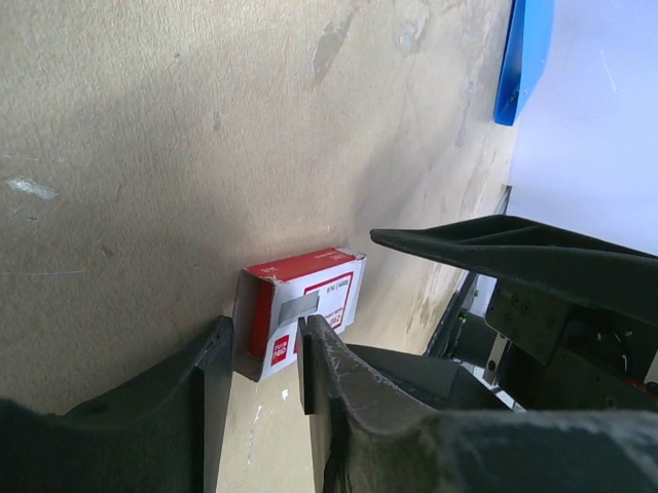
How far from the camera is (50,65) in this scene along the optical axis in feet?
0.257

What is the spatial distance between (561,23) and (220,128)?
0.640 m

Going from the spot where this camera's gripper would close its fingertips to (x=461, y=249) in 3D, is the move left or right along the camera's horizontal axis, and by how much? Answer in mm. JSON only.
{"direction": "right", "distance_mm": 76}

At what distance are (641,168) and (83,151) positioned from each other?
2.443ft

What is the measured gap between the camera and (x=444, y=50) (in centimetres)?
28.2

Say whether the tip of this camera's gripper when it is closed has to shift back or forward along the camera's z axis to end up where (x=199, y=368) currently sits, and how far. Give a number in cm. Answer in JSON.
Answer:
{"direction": "back", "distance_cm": 5.4}

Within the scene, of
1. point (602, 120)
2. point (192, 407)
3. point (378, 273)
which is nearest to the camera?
point (192, 407)

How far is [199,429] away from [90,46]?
0.262ft

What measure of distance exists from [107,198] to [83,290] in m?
0.022

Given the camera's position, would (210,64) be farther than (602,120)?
No

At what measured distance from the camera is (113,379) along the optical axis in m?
0.112

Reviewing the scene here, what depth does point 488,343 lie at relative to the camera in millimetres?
542

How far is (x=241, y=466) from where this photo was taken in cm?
19.1

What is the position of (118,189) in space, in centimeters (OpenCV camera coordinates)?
(-4.9, -1.3, 9.9)

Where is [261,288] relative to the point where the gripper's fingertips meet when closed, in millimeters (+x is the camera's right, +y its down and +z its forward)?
(-4, -12, 2)

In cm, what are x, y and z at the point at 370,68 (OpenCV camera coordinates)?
(1.8, -7.9, 19.7)

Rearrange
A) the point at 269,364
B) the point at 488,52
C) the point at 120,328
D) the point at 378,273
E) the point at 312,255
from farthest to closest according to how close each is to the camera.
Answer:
the point at 488,52, the point at 378,273, the point at 312,255, the point at 269,364, the point at 120,328

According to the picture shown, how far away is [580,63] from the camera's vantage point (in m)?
0.615

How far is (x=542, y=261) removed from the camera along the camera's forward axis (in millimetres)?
183

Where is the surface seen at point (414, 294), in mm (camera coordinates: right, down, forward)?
(74, 42, 392)

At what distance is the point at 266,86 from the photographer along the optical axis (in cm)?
13.7

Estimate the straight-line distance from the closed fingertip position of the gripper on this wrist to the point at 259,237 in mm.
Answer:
31

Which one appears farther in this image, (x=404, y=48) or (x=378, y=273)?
(x=378, y=273)

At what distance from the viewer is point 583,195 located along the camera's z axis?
70.7 cm

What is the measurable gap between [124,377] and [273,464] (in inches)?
5.20

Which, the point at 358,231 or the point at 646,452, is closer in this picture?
the point at 646,452

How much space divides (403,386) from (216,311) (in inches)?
4.06
